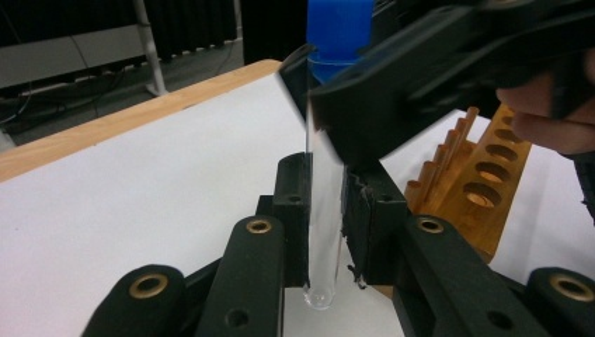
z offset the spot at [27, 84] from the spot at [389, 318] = 141.6 cm
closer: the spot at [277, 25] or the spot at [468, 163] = the spot at [468, 163]
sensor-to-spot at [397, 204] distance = 7.3 cm
